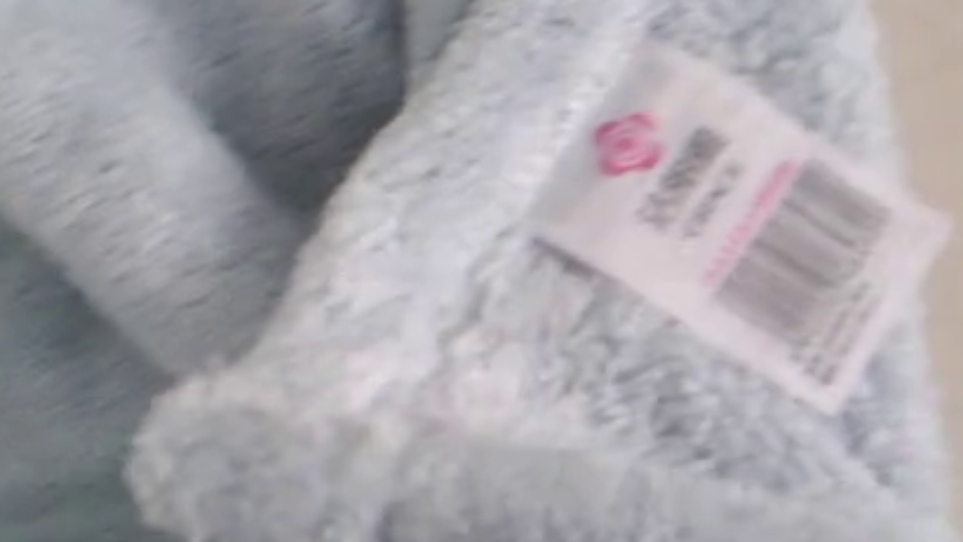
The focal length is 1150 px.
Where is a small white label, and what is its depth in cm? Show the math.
Pixel: (748, 224)
Opposite edges: (593, 133), (893, 316)
Span in pixels = √((893 − 593)² + (316 − 133)²) = 351 px
Physical span ≈ 4.3 cm
Depth = focal length × physical span / span in pixels = 1150 × 4.3 / 351 = 14.1 cm
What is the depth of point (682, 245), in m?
0.14
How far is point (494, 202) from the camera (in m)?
0.14
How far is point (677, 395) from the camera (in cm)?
13.4
